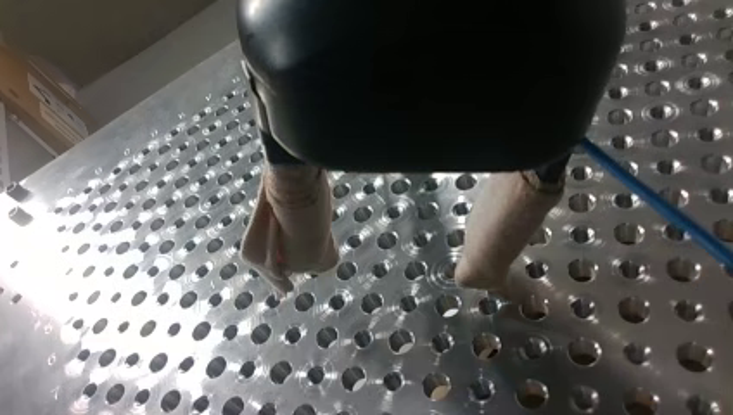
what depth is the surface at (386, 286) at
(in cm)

It's roughly 19.5 cm from the lens.

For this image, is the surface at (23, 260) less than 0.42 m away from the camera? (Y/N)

Y.

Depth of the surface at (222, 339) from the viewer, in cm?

The camera is 20.5 cm from the surface at (222, 339).

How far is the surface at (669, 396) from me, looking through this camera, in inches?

The surface at (669, 396) sits about 5.5 in away.

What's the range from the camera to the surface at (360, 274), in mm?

I'd say 203 mm.

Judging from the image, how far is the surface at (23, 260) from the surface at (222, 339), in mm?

About 158 mm, straight-line.

